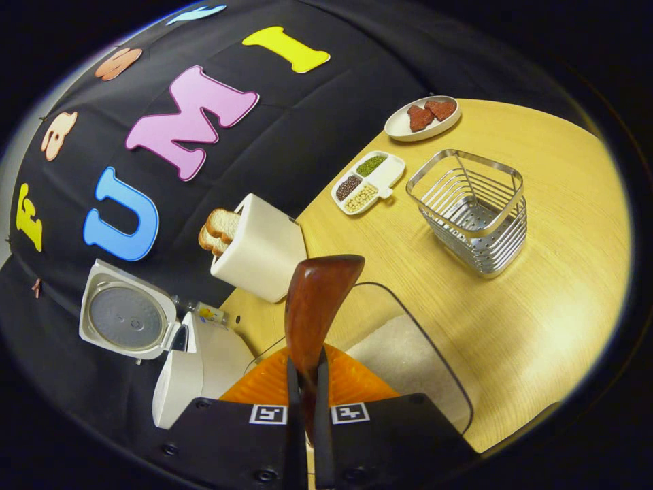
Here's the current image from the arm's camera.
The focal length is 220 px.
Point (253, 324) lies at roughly 0.470 m from the camera.
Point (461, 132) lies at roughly 0.306 m from the camera.
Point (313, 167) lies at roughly 0.625 m from the camera.
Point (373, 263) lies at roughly 0.321 m from the camera.
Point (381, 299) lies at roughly 0.273 m from the camera.
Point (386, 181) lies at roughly 0.393 m from the camera.
